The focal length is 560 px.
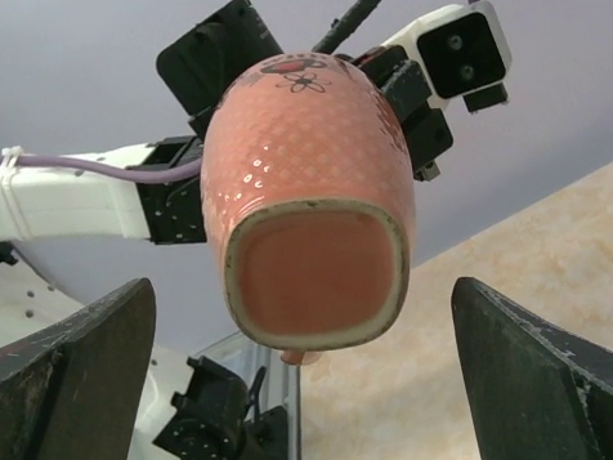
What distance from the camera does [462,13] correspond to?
0.292 meters

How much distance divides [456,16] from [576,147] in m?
0.531

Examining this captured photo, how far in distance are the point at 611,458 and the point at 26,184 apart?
0.405 metres

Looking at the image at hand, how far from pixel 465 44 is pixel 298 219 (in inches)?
8.74

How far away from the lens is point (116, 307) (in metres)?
0.119

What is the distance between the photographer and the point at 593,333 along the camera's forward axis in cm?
50.1

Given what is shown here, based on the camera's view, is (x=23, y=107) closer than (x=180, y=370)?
No

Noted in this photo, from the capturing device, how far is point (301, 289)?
0.128 metres

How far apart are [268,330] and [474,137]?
663 millimetres

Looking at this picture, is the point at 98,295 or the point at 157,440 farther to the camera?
the point at 98,295

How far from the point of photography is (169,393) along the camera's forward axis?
0.492 m

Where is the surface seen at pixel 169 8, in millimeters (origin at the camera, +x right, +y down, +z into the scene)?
(-164, -265, 660)

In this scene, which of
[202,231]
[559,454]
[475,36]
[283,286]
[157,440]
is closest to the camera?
[559,454]

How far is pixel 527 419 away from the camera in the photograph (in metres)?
0.099

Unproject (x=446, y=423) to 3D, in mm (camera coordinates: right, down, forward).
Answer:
(129, 178, 514)

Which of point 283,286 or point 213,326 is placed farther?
point 213,326

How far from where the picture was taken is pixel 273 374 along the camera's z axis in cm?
73.1

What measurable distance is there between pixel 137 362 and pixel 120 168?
0.885 feet

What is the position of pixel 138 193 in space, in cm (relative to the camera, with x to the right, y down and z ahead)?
(-11.3, -2.4, 37.8)

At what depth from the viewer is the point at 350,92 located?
15.3 cm

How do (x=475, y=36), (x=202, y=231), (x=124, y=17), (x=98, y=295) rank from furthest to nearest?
(x=98, y=295)
(x=124, y=17)
(x=202, y=231)
(x=475, y=36)

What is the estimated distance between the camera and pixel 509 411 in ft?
0.353

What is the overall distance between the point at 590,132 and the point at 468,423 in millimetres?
451
